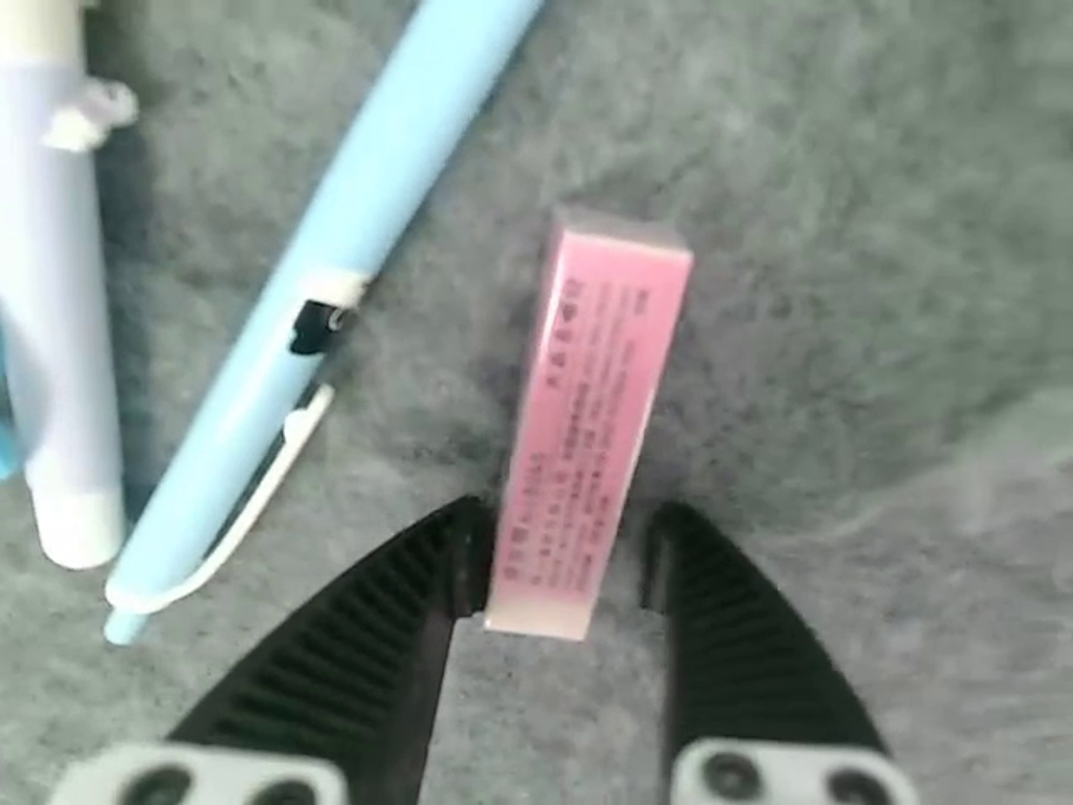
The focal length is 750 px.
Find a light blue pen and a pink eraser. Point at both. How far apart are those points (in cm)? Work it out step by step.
Light blue pen: at (336, 284), depth ≈ 9.4 cm
Pink eraser: at (590, 443), depth ≈ 10.2 cm
Offset across the image ≈ 3.8 cm
Depth offset = 10.2 - 9.4 = 0.8 cm
Distance = √(offset across the image² + depth offset²) = √(3.8² + 0.8²) = 3.9 cm
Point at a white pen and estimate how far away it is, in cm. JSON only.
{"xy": [49, 302], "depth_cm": 9.5}
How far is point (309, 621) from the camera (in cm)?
9.6
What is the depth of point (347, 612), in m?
0.098
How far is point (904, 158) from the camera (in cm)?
9.3
